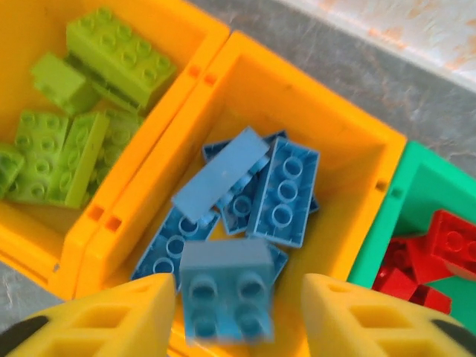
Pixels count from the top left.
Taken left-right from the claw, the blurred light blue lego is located 0.3cm to the left.
